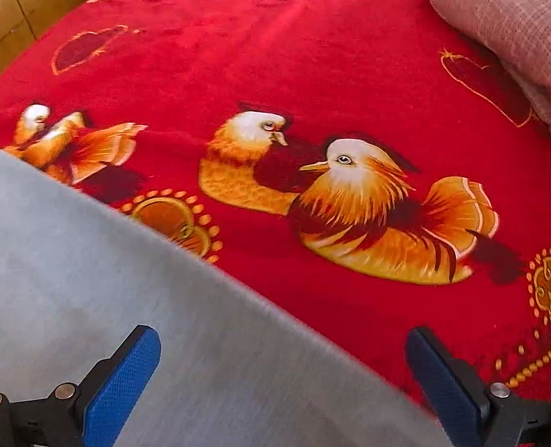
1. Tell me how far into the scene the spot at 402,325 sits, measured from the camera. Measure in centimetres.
approximately 14.2 centimeters
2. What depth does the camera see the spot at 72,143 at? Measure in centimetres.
approximately 21.3 centimeters
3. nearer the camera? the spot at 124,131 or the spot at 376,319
the spot at 376,319
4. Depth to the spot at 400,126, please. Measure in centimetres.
approximately 21.1 centimeters
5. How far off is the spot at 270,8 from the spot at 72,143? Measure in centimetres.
approximately 30.5 centimeters
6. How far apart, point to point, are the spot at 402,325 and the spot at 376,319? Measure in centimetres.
approximately 1.6 centimeters
